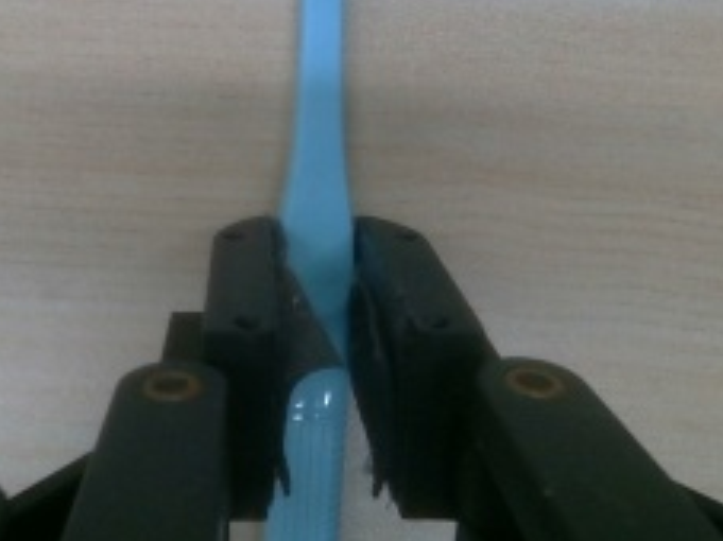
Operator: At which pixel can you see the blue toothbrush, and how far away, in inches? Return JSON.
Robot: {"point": [320, 144], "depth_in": 4}
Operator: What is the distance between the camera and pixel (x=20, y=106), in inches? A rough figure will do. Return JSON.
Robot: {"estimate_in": 5}
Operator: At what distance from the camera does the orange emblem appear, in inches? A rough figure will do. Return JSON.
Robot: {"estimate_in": null}
